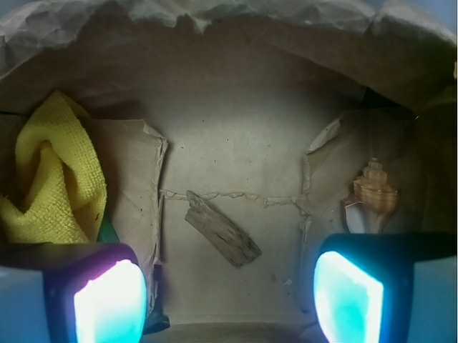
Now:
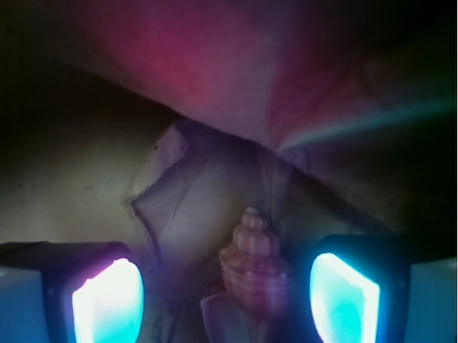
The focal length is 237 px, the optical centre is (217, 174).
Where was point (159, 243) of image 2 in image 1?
[308, 179]
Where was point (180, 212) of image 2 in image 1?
[324, 164]
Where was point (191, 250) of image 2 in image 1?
[326, 186]
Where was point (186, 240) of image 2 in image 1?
[324, 180]
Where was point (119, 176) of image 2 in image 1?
[290, 139]
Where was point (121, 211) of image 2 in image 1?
[289, 159]
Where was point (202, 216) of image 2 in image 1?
[336, 169]
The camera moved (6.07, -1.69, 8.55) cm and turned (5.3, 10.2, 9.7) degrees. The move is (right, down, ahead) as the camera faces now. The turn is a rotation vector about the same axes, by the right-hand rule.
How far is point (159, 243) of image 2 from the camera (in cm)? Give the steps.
In image 1: (308, 179)
Lens distortion: small
Corrected for the turn = (308, 179) rotated by (-5.3, -10.2, -9.7) degrees = (264, 189)
Shift in x = 264 - 159 = 105 px
Pixels from centre = 264 - 217 = 47 px
Depth = (focal length · move right - pixels from centre · move ahead) / shift = (237 · 6.07 - 47 · 8.55) / 105 = (1438.59 - 401.85) / 105 = 1036.74 / 105 = 9.9 cm
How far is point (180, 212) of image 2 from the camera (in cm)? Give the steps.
In image 1: (324, 164)
Lens distortion: small
Corrected for the turn = (324, 164) rotated by (-5.3, -10.2, -9.7) degrees = (275, 172)
Shift in x = 275 - 180 = 95 px
Pixels from centre = 275 - 217 = 58 px
Depth = (focal length · move right - pixels from centre · move ahead) / shift = (237 · 6.07 - 58 · 8.55) / 95 = (1438.59 - 495.9) / 95 = 942.69 / 95 = 9.9 cm
